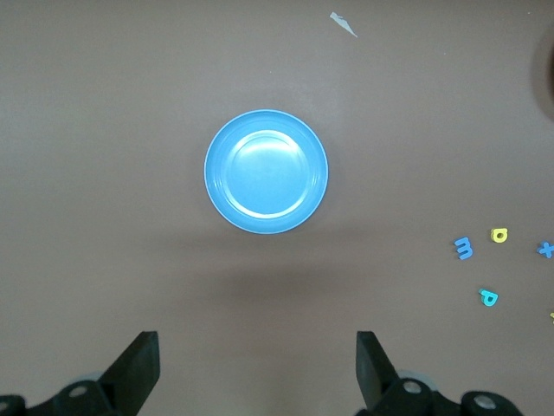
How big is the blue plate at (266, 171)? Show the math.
Real span ≈ 19.7 cm
Edge pixels: (266, 109), (266, 233)
Span in pixels = 233 - 109 = 124 px
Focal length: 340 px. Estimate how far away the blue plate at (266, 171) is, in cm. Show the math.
Distance from the camera = focal length × real span / span in pixels = 340 × 19.7 / 124 = 54.0 cm
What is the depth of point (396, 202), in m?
0.569
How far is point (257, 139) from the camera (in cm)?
54.5
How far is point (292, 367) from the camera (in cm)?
60.9
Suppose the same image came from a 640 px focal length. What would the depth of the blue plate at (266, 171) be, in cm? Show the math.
Distance from the camera = focal length × real span / span in pixels = 640 × 19.7 / 124 = 101.7 cm
